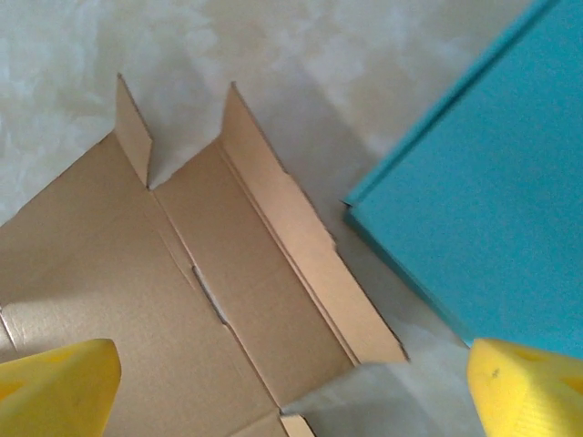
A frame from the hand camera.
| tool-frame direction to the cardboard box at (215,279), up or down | down |
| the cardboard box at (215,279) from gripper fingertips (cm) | 12.7 |
